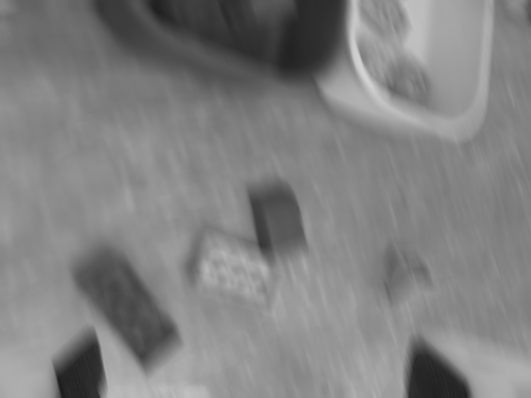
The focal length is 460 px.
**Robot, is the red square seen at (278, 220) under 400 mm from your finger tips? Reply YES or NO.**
YES

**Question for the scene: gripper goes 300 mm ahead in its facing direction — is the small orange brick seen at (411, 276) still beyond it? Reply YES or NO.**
NO

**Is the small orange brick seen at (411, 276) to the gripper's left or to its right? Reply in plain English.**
Right for the small orange brick seen at (411, 276).

